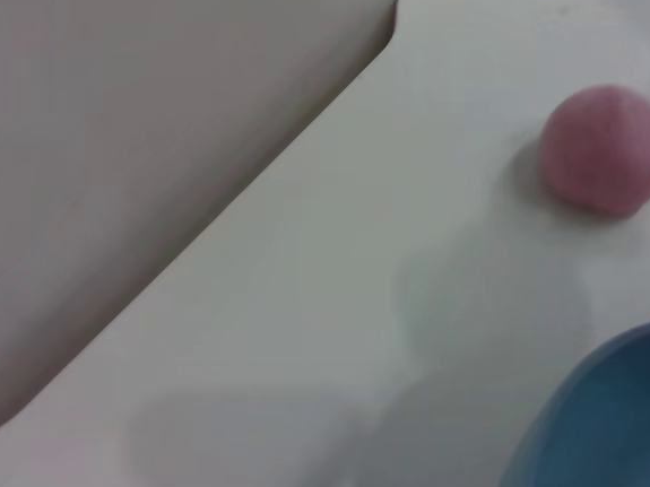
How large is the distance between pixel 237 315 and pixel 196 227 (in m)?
0.089

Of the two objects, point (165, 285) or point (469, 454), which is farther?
point (165, 285)

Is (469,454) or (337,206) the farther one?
(337,206)

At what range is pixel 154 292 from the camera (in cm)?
36.4

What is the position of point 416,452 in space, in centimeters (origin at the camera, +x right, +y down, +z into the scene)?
(4.1, 9.3, 30.8)

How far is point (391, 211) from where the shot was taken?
14.95 inches

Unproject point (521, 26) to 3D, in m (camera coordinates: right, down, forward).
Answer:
(0.126, -0.140, 0.449)

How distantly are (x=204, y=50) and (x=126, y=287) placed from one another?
142 mm

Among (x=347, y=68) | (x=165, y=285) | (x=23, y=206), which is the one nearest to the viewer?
(x=23, y=206)

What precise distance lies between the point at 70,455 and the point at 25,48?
0.597 ft

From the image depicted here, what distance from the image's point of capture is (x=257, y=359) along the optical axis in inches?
13.31

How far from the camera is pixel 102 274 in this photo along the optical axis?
1.222 ft

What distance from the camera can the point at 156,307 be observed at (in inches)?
14.10

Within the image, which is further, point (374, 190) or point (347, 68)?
point (347, 68)

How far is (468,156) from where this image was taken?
15.60 inches

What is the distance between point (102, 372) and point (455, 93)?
259 millimetres

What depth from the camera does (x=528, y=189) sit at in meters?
0.380

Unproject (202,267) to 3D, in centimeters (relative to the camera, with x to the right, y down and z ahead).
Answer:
(-6.6, 1.3, 37.0)

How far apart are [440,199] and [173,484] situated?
200mm

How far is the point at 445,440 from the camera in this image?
310mm

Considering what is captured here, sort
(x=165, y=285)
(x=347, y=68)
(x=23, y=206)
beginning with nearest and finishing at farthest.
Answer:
(x=23, y=206) → (x=165, y=285) → (x=347, y=68)

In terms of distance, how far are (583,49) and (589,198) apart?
0.127 meters

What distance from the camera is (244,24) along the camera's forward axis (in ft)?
1.187
